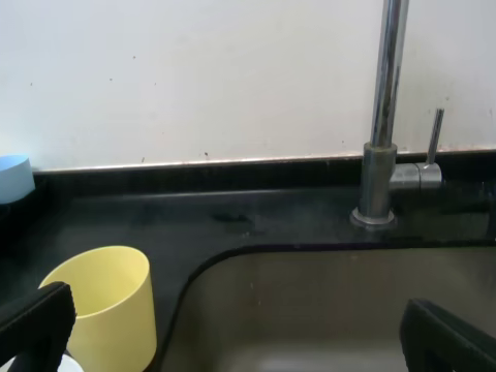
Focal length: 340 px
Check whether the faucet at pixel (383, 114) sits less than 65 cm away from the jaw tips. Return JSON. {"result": true}
